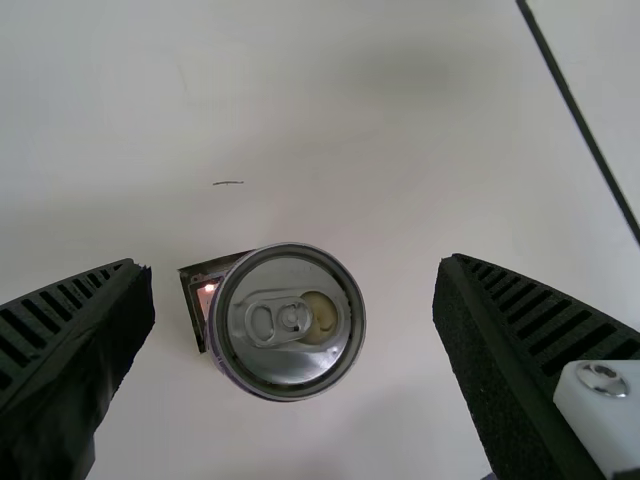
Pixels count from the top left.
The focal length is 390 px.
**Question:** Estimate the true distance between the spot at (436,430) and the small dark-edged square @ (210,267).
**Answer:** 0.213m.

**Question:** in the picture how much farther away the spot at (457,93) is than the spot at (45,79)
**Answer:** 0.121m.

**Question:** Is the distance from the camera to the spot at (585,144) greater than the distance to the small dark-edged square @ (210,267)?
**Answer:** Yes.

**Question:** What depth does the camera see the spot at (436,430) at?
**Answer:** 0.299m.

**Question:** Compared with the spot at (56,263), is the spot at (193,47) farther from the camera?
**Answer:** Yes.

**Question:** Distance of the spot at (253,167) from the lens?
**Answer:** 0.310m.

